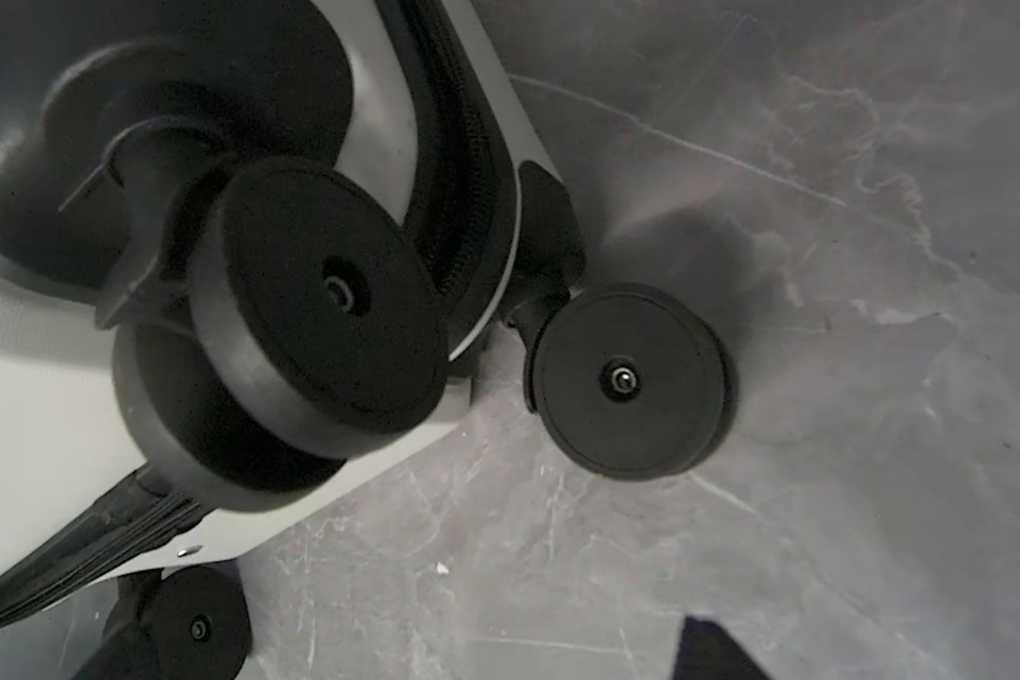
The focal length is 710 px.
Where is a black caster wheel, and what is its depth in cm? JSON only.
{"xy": [629, 366], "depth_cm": 22.3}
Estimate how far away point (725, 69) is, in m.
0.260
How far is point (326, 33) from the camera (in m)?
0.170
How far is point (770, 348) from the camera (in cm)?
23.5
